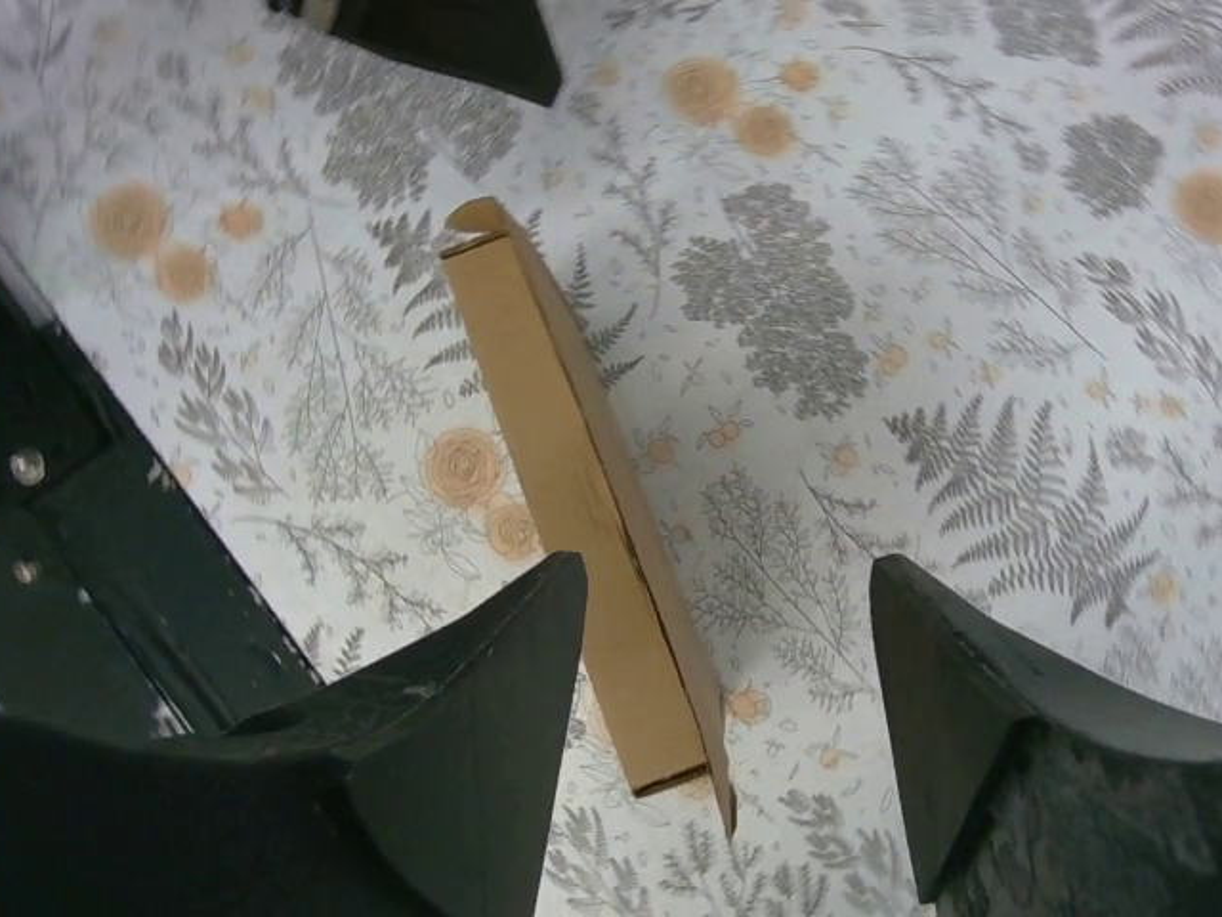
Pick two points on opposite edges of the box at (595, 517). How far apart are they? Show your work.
True size ~ 21.1 cm
Opposite edges: (482, 200), (689, 779)
Size in pixels = sqrt((689 - 482)**2 + (779 - 200)**2) = 615 px
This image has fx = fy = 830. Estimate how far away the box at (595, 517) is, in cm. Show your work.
Distance = focal length * true size / size in pixels = 830 * 21.1 / 615 = 28.5 cm
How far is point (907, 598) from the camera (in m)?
0.12
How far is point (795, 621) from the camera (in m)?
0.41
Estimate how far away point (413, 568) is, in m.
0.41
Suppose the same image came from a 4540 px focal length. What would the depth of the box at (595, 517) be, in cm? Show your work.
Distance = focal length * true size / size in pixels = 4540 * 21.1 / 615 = 155.8 cm
